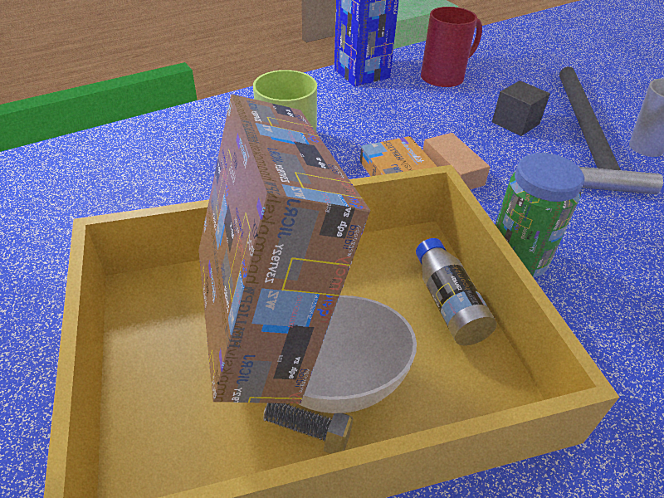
Determine the distance from the hammer at pixel (601, 148) to the jar at pixel (539, 207).
a) 43 mm
b) 291 mm
c) 82 mm
d) 154 mm

b

The mug at pixel (449, 46) is how far from the camera?
a) 1521 mm
b) 253 mm
c) 460 mm
d) 837 mm

d

i need the depth for the point at (116, 370)
a) 480 mm
b) 673 mm

a

the camera and the box at pixel (458, 158) more than 900 mm apart?
a) No
b) Yes

a

Is the point at (471, 407) in excess of 950 mm from the lens?
a) Yes
b) No

b

the depth at the hammer at pixel (601, 148)?
a) 724 mm
b) 312 mm
c) 205 mm
d) 476 mm

a

What is the distance between the camera and the point at (158, 165)?
a) 78 mm
b) 707 mm
c) 163 mm
d) 340 mm

b

